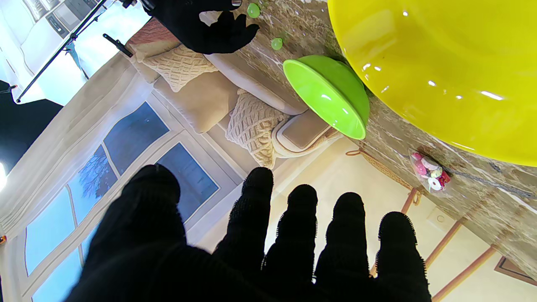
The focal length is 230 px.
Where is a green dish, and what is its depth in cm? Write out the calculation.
Position in the image: (327, 84)
Endpoints: (300, 58), (366, 124)
Span in pixels = √((366 − 300)² + (124 − 58)²) = 93 px
True span ≈ 10.8 cm
Depth = focal length × true span / span in pixels = 230 × 10.8 / 93 = 26.7 cm
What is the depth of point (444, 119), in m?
0.153
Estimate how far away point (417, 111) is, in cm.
16.2
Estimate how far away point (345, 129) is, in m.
0.339
